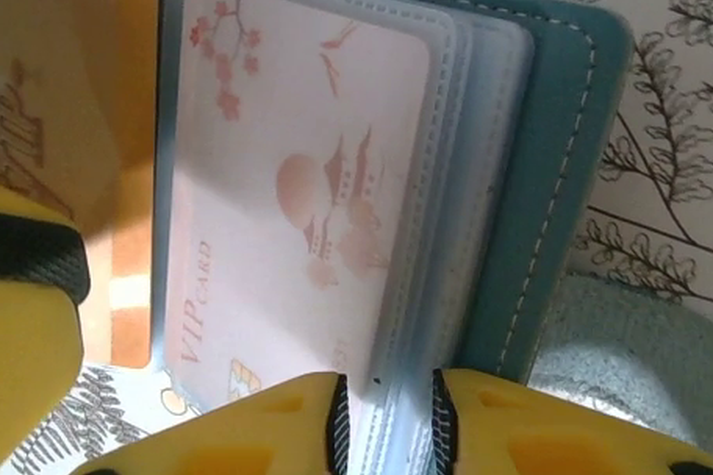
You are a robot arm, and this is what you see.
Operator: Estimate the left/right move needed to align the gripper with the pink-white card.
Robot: I'd say 1.4 cm to the left.
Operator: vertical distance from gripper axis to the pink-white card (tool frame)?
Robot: I'd say 4.0 cm up.
